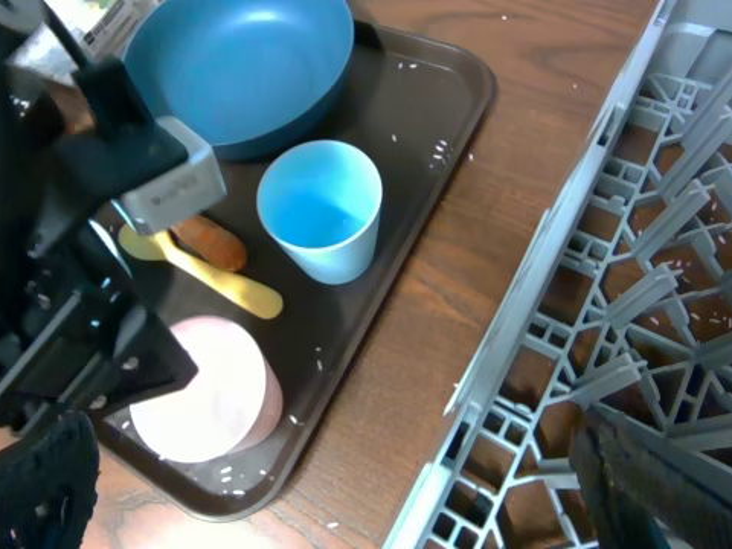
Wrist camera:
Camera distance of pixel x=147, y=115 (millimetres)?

180 millimetres

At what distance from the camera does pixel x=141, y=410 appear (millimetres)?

246 millimetres

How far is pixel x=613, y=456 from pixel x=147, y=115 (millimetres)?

180 millimetres

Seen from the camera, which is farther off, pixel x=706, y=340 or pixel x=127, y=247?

pixel x=127, y=247

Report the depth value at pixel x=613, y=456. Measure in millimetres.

81 millimetres

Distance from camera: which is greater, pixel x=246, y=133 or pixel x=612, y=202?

pixel x=246, y=133

